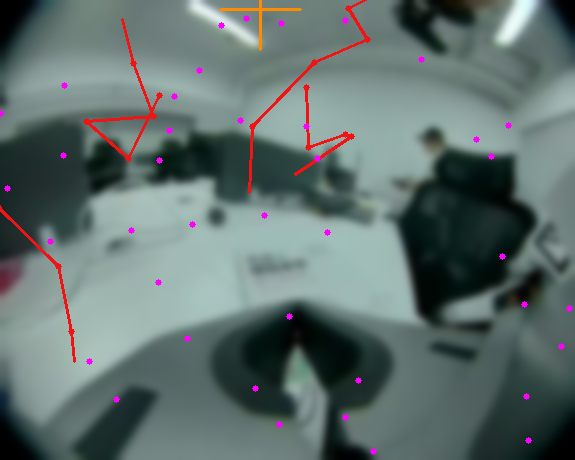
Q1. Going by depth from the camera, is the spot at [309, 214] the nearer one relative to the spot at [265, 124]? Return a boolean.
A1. True

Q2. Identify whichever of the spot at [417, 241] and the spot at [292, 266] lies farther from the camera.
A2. The spot at [417, 241]

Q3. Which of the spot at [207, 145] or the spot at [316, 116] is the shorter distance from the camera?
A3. The spot at [207, 145]

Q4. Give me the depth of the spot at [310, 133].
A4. 2.287 m

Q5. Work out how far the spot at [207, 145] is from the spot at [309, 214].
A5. 1.155 m

